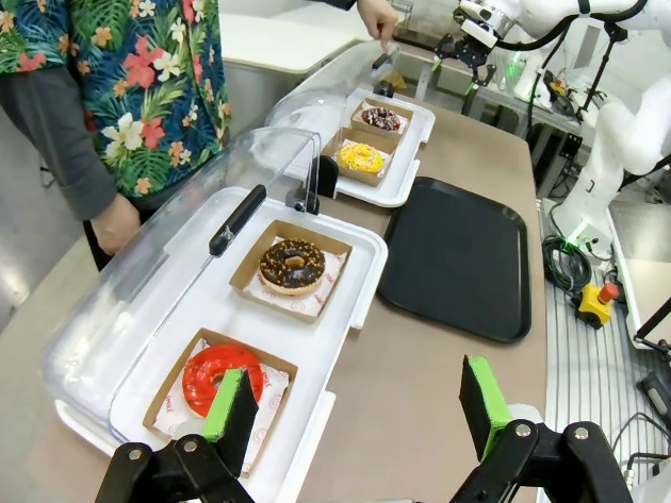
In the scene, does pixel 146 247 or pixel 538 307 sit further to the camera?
pixel 538 307

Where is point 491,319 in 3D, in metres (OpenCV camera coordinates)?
(0.241, 0.105, 0.558)

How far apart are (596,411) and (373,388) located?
0.50 meters

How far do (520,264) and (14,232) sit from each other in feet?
7.40

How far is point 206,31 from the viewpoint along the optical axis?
1.864 feet

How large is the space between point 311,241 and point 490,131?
28.30 inches

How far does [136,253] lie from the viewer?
345 mm

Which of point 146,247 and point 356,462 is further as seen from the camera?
point 356,462

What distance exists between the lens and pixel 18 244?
152.2cm

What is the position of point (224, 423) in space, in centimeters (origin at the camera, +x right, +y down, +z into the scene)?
(-3.4, 5.3, 10.7)

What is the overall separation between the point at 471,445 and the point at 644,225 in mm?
993

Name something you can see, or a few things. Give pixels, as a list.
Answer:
- red donut [217,375]

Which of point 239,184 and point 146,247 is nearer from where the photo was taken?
point 146,247

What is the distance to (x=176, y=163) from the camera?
24.50 inches

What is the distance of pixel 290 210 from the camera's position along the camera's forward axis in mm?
620

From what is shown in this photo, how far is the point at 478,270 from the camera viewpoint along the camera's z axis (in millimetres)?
626

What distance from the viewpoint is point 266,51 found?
1.21m

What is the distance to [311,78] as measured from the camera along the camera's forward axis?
711 mm
